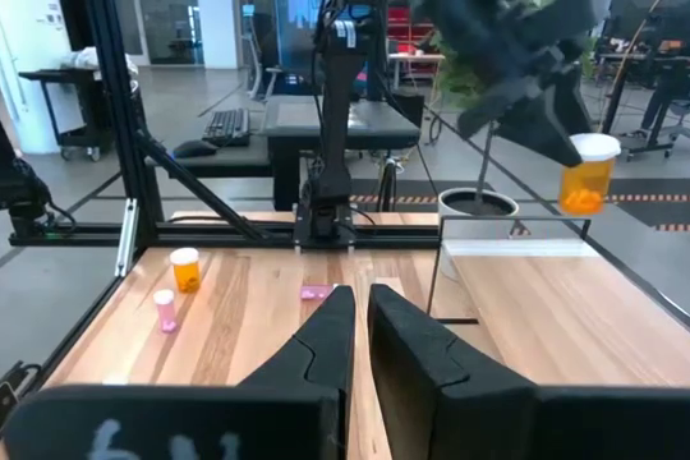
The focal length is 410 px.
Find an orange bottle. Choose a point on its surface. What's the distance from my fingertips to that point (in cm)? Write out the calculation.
Where the fingertips would meet: at (362, 301), depth ≈ 10.9 cm
Orange bottle: at (585, 169), depth ≈ 37.1 cm
Ahead = object depth − fingertip depth = 37.1 − 10.9 = 26.2 cm
Right of the fingertips ≈ 22.8 cm
Down from the fingertips ≈ -7.5 cm
Straight-line distance = √(ahead² + right² + down²) = √(26.2² + 22.8² + (-7.5)²) = 35.5 cm
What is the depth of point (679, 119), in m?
4.04
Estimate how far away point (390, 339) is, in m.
0.08
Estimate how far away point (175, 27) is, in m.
4.73
